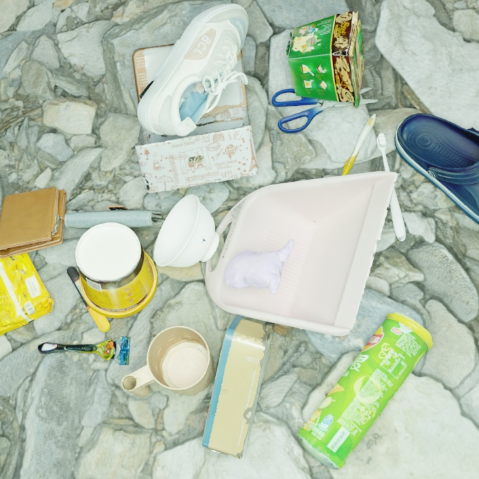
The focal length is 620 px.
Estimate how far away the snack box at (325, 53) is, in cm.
99.7
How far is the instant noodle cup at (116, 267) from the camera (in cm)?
90.9
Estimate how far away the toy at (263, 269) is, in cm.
83.6
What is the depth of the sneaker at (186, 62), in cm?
87.4
